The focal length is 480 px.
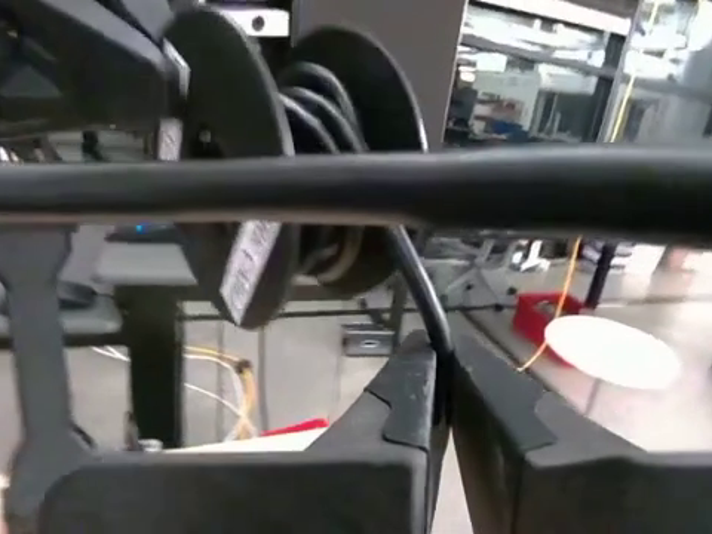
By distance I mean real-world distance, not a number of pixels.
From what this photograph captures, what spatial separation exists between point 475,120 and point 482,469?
12.647 feet

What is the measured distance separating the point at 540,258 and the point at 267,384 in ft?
8.654

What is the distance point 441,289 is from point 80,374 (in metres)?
2.236

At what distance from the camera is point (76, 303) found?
777 millimetres

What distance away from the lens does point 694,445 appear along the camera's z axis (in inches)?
82.56

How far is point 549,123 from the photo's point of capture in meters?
3.729

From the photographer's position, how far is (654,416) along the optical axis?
7.540 feet

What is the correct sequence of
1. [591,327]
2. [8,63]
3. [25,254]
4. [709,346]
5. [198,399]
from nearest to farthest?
[8,63], [25,254], [591,327], [198,399], [709,346]

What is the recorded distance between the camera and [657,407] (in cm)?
237.3

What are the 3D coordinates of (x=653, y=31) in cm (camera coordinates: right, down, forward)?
(238.5, -189.0, 361.9)

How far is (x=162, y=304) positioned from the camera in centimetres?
79.1

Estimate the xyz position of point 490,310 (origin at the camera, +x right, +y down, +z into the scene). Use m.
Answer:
(0.945, 0.306, 3.291)

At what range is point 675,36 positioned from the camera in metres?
3.664

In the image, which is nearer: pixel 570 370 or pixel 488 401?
pixel 488 401

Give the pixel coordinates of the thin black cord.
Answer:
[334,104]

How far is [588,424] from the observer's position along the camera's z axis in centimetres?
6.2

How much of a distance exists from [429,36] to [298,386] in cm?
245.4

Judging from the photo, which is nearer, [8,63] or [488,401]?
[488,401]
